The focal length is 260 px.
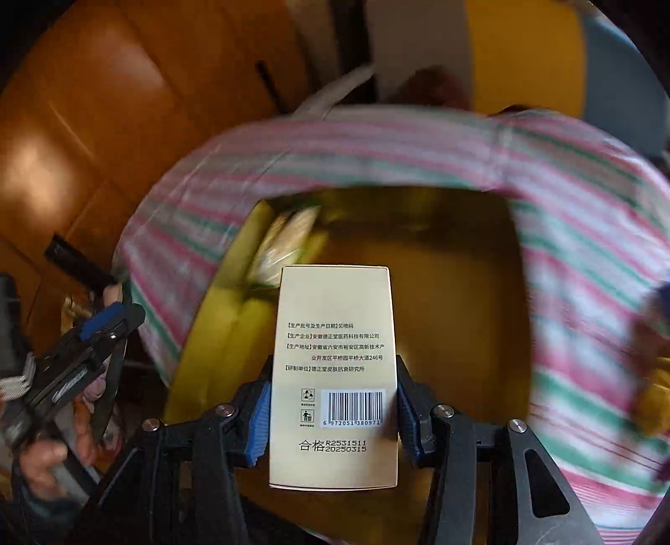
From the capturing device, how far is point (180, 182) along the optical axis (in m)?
0.54

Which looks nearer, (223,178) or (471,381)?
(471,381)

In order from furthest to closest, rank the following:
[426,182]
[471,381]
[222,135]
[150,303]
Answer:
[222,135]
[150,303]
[426,182]
[471,381]

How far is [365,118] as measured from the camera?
1.248ft

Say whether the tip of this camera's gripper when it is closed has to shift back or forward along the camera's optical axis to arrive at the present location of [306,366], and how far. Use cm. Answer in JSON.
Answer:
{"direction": "back", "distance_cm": 3.1}

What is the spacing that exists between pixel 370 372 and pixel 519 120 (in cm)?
46.1

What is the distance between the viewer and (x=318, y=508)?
14.5 centimetres

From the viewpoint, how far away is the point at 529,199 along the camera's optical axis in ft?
0.70

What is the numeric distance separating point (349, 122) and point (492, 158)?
0.853ft

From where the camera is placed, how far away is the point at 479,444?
0.205ft

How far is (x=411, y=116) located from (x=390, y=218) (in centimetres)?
25.4

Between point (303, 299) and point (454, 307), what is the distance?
0.14 metres

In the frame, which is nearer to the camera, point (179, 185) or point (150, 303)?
point (150, 303)

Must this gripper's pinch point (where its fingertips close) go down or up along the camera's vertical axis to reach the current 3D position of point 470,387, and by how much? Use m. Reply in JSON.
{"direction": "down", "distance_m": 0.032}

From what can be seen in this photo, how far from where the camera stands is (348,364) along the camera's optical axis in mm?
99

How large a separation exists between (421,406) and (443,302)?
13.7cm

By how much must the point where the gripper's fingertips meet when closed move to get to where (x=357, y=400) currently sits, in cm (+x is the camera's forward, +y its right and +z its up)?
(-3.7, 0.8, -0.4)

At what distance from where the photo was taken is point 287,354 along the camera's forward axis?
3.97 inches

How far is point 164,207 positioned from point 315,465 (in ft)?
2.09

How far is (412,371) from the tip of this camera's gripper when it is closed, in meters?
0.08

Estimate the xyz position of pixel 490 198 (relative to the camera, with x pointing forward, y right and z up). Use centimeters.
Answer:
(17.9, 13.3, 8.0)

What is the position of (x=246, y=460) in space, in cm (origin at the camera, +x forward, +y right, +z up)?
(6.2, -2.6, -5.0)

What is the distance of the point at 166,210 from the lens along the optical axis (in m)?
0.48

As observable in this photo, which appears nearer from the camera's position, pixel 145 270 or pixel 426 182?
pixel 426 182

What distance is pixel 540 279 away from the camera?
0.572ft

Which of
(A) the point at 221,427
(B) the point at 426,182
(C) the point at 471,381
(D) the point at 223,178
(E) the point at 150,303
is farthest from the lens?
(D) the point at 223,178

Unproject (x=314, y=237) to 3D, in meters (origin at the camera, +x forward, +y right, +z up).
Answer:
(0.269, -0.020, 0.060)
